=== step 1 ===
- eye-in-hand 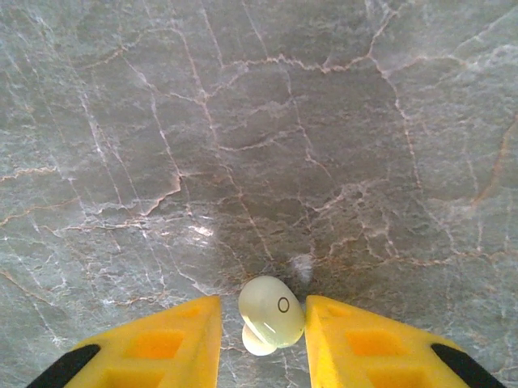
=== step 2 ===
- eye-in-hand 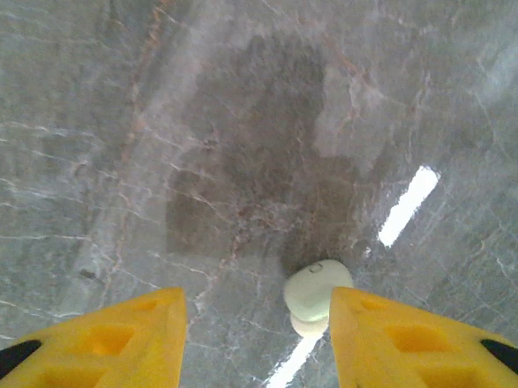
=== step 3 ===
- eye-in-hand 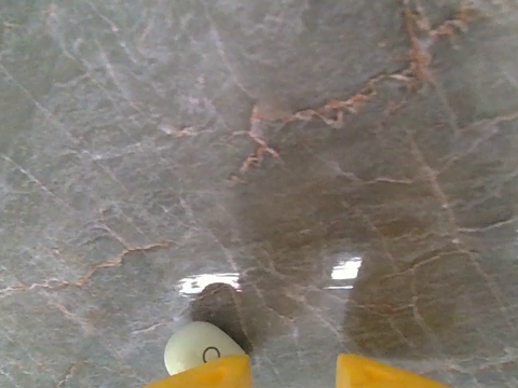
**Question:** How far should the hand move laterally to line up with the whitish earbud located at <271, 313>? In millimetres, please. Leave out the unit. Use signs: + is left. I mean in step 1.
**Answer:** -2

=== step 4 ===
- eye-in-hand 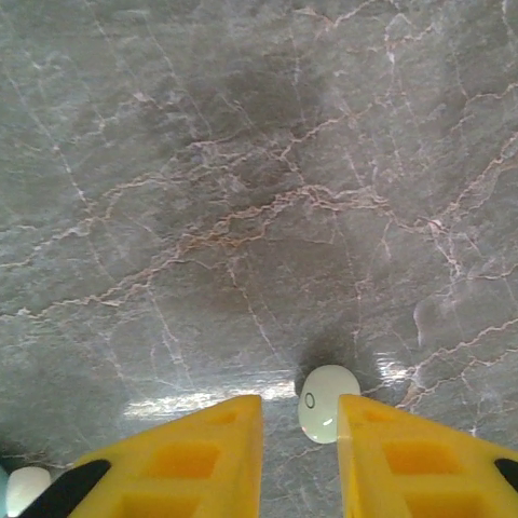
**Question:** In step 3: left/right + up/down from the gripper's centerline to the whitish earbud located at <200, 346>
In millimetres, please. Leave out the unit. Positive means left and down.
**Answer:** [+22, -3]

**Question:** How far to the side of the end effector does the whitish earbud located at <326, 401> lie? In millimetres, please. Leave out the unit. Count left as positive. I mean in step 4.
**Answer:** -6

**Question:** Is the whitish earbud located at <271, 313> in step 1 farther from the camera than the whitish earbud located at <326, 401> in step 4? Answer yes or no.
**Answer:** No.

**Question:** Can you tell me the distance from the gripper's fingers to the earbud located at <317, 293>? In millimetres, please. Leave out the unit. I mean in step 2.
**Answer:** 20

